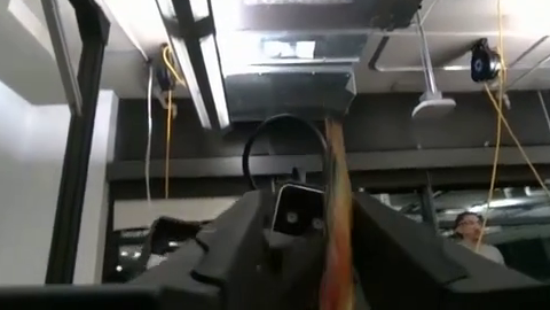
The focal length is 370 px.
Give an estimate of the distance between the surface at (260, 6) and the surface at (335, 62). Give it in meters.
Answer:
0.828
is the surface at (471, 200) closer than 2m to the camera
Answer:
No
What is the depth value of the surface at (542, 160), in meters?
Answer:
3.877
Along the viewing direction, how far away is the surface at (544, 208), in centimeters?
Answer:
387.9
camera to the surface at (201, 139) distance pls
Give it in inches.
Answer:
150.8
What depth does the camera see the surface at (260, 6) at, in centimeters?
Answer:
216.5
